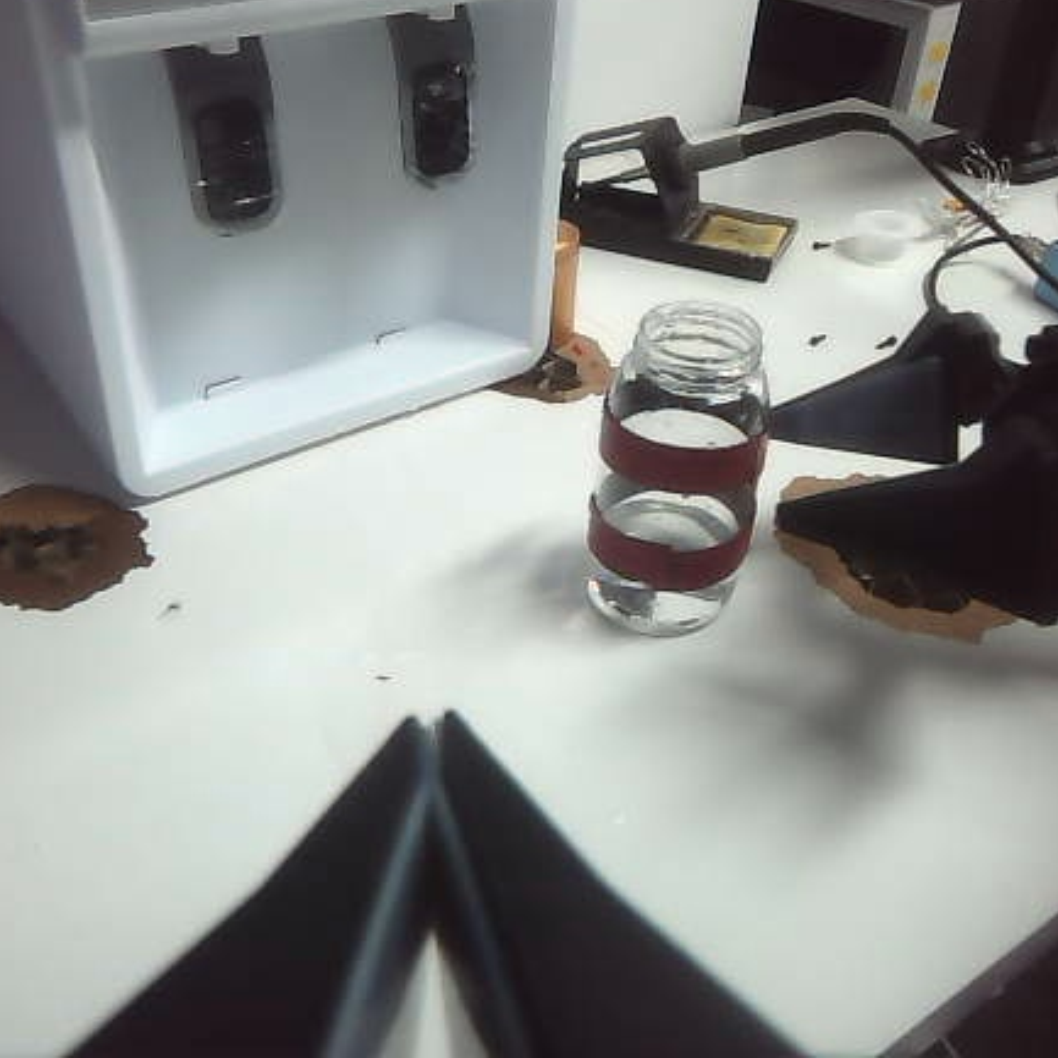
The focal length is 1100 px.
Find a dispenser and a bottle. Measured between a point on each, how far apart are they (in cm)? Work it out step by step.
Dispenser: pixel (255, 116), depth ~ 46.3 cm
Bottle: pixel (685, 416), depth ~ 40.3 cm
Offset in the image plane ~ 21.0 cm
Depth offset = 46.3 - 40.3 = 6.0 cm
Straight-line distance = sqrt(offset in the image plane**2 + depth offset**2) = sqrt(21.0**2 + 6.0**2) = 21.8 cm
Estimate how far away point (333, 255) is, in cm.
57.0
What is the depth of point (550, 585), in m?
0.487
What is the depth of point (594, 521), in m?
0.453
